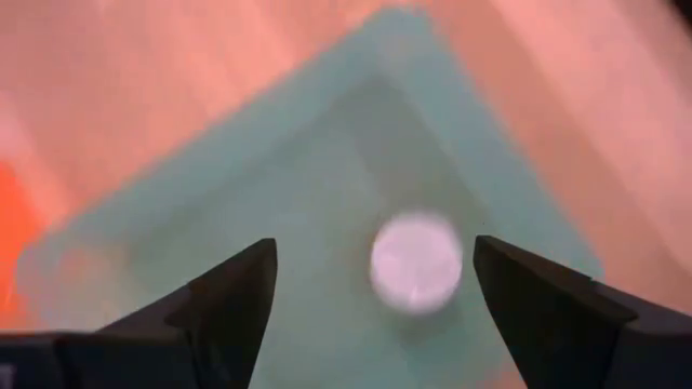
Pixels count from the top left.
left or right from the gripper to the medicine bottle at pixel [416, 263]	Right.
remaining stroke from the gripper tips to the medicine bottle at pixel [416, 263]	5.6 centimetres.
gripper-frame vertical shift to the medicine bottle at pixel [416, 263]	Down: 3.7 centimetres.
